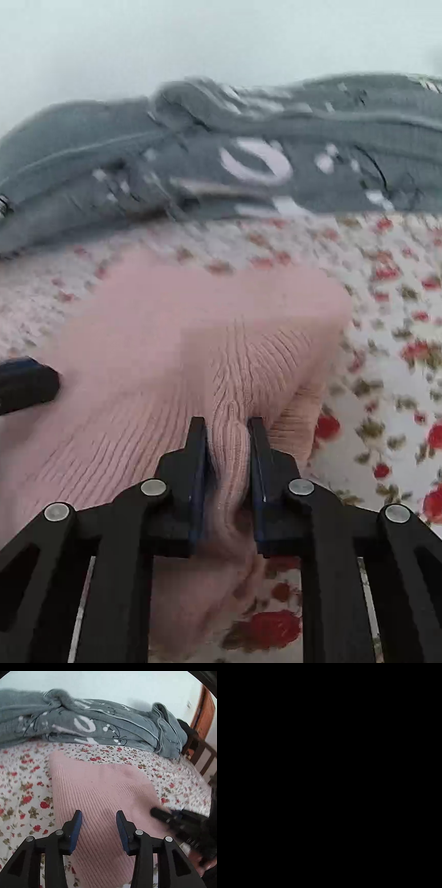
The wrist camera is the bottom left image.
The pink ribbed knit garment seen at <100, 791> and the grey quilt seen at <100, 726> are 32.6 centimetres apart.
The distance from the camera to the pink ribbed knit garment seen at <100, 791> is 17.1 centimetres.
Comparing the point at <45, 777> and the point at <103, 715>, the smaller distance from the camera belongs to the point at <45, 777>.
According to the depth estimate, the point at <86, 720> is 35.1 centimetres from the camera.
